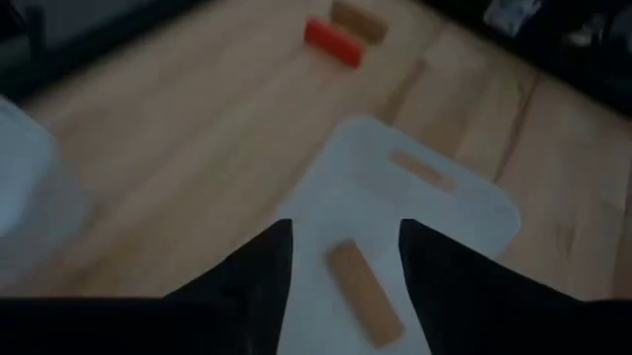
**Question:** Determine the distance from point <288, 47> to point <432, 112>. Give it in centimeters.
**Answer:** It's about 18.6 centimeters.

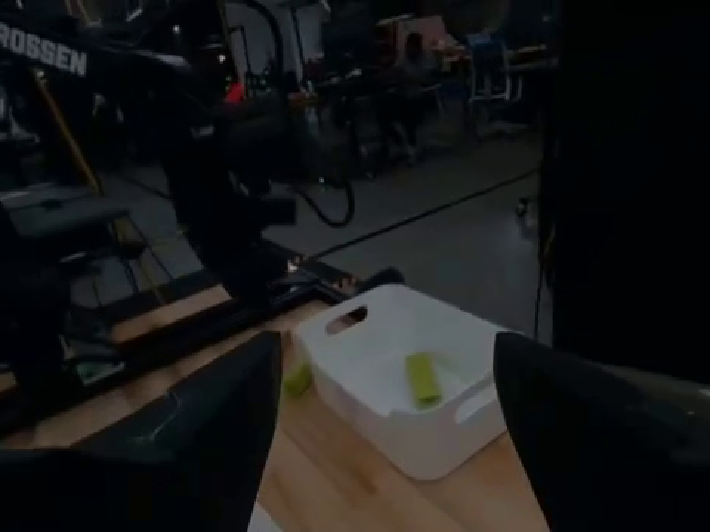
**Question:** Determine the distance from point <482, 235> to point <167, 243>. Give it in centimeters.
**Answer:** It's about 220.8 centimeters.

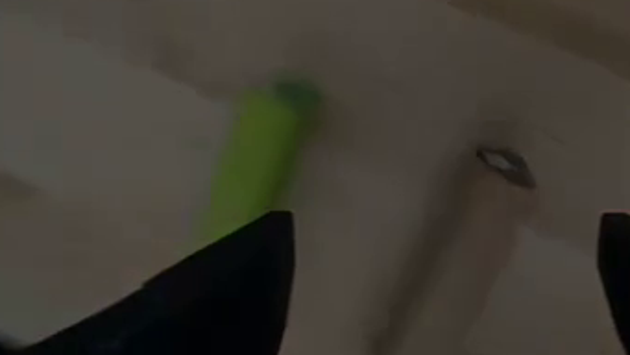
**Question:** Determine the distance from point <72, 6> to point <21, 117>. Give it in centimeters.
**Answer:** It's about 3.8 centimeters.

